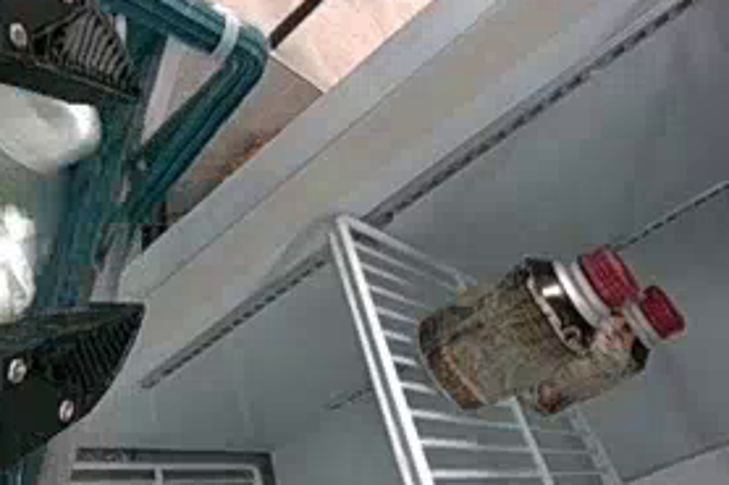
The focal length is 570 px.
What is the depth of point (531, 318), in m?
0.32
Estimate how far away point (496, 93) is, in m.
0.35
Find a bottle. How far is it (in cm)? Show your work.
Pixel: (515, 329)
Opposite edges: (430, 374), (630, 270)
Apparent size = sqrt((630 - 430)^2 + (374 - 270)^2) = 225 px
Physical size: about 12.9 cm
Distance from the camera = focal length * physical size / apparent size = 570 * 12.9 / 225 = 32.7 cm
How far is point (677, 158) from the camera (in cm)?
47.0
